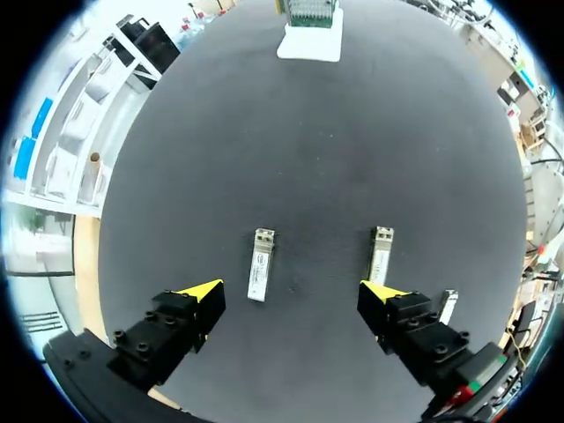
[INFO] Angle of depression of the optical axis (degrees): 77
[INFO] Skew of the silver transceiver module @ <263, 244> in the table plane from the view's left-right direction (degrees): 81
